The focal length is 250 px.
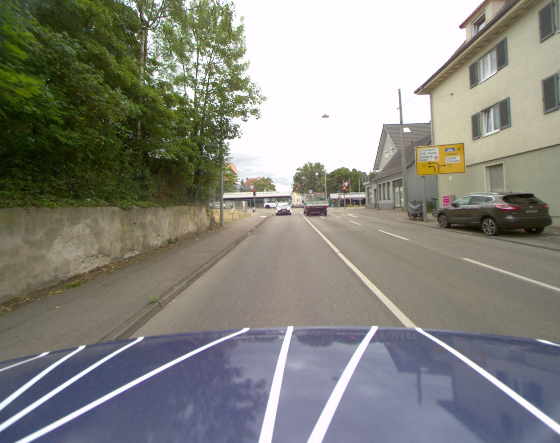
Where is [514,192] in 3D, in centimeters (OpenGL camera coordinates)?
(1091, 136, -1100)

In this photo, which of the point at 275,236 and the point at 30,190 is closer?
the point at 30,190

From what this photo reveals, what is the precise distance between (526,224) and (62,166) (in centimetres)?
1300

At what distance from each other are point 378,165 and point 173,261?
38791 mm

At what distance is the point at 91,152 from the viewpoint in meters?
5.36

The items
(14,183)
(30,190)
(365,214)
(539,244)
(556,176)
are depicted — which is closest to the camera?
(14,183)

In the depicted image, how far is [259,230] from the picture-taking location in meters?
14.5

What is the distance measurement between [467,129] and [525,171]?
4193 millimetres

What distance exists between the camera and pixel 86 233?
5.78 meters

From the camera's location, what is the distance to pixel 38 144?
4432mm

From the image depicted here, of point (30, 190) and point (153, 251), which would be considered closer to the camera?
point (30, 190)

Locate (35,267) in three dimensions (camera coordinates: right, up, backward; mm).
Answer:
(-4284, -778, -4661)

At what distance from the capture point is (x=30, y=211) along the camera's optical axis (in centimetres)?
462

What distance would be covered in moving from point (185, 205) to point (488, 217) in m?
12.4

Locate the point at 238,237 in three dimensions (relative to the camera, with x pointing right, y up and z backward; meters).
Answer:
(-1.89, -0.70, -11.66)

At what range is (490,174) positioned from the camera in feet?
40.9

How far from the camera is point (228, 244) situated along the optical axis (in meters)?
9.73

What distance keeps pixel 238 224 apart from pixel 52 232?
12.7 m

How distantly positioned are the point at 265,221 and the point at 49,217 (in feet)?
50.7

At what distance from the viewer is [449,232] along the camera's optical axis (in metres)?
10.8

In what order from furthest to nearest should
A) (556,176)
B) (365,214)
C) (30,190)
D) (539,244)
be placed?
(365,214), (556,176), (539,244), (30,190)

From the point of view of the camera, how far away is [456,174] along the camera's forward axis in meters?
15.0
